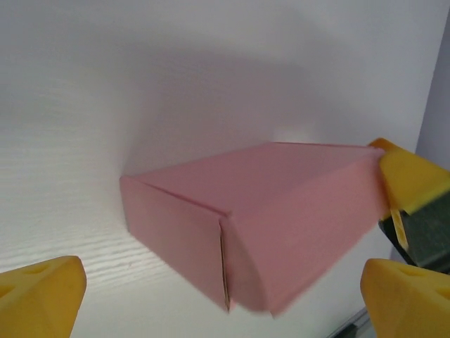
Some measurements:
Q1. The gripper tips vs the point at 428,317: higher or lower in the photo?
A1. higher

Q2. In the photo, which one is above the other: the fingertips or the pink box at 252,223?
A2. the pink box at 252,223

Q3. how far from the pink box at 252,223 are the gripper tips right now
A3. 19mm

